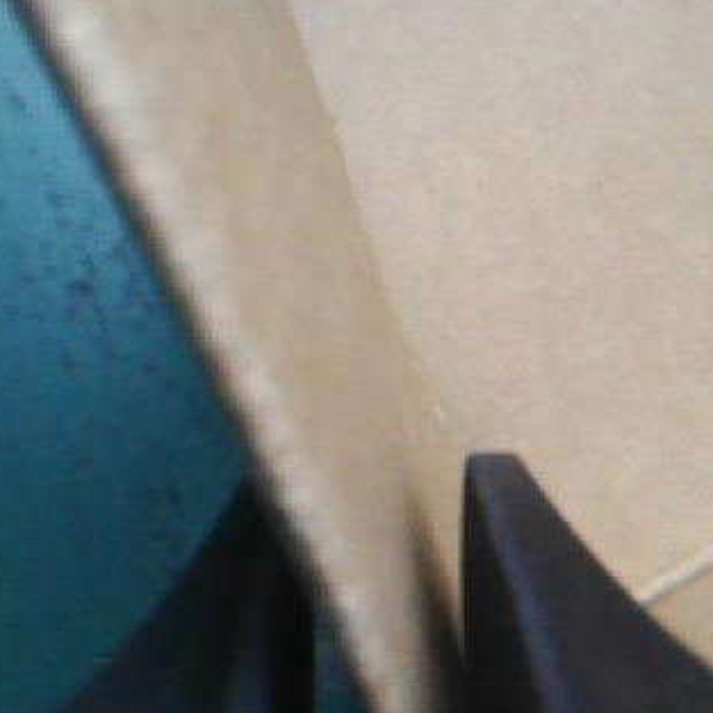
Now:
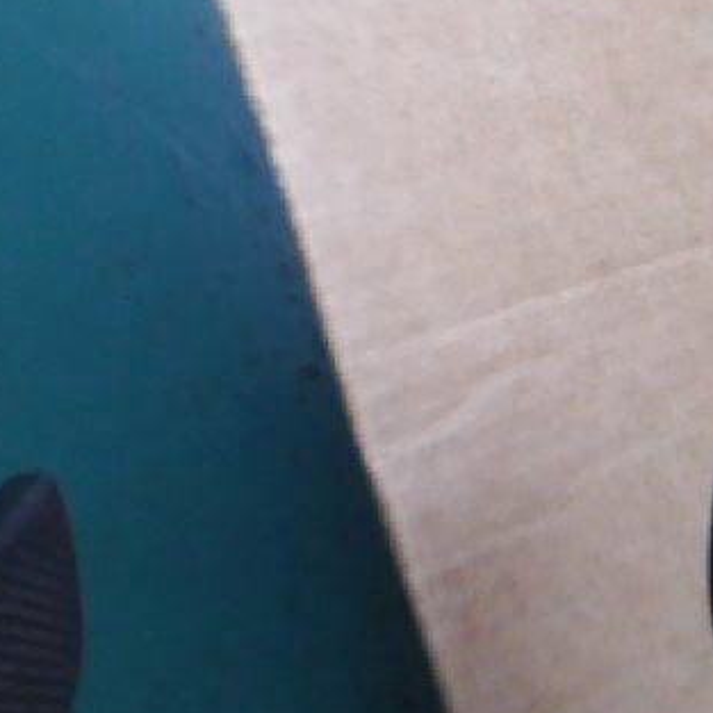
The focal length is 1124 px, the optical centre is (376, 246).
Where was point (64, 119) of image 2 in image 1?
out of view
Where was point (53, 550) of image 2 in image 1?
on the gripper
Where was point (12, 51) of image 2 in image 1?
out of view
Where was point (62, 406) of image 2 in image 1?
out of view
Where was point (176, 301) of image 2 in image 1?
out of view
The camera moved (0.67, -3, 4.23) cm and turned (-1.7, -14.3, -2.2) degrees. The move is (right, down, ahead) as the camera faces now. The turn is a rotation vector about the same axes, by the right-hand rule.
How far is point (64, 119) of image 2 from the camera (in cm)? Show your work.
In image 1: out of view, so can't triangulate
Estimated depth: about 26.7 cm
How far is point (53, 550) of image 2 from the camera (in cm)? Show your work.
In image 1: it moves with the camera, so can't triangulate
Estimated depth: about 11.2 cm
